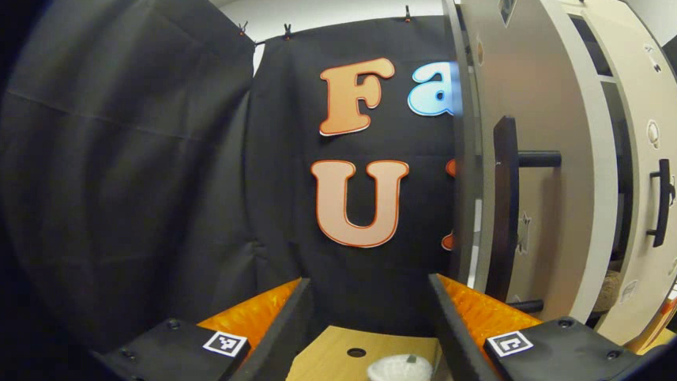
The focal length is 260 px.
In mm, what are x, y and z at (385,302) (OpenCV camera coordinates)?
(155, 458, 813)

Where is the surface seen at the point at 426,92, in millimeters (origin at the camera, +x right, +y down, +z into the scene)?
(282, -359, 721)

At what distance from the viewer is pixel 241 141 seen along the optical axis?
2.678 feet

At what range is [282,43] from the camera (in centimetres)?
91.6

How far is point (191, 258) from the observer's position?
0.629 m

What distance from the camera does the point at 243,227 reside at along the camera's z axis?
81.9 cm

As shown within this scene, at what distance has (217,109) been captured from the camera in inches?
28.78

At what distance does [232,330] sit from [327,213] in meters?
0.763

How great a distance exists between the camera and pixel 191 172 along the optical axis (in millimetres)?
650

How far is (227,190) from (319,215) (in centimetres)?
32.4

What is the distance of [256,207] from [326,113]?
444mm

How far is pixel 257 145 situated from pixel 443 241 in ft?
2.359

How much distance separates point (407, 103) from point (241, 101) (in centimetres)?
59.5

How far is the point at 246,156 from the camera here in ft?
2.746

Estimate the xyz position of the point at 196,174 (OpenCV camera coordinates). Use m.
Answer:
(-0.426, -0.043, 0.668)

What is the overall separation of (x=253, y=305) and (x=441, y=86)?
0.826 metres

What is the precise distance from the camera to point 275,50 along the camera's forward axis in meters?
0.910

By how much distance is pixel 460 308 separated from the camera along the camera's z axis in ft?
0.340
